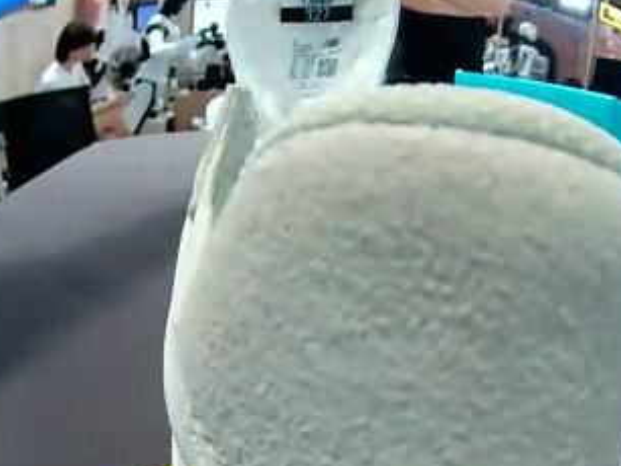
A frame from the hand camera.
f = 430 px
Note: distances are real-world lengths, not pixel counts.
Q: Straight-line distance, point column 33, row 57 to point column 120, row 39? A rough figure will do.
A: 3 feet
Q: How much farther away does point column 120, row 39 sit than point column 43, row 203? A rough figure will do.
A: 11 feet
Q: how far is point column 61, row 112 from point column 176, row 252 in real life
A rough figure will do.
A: 5 feet
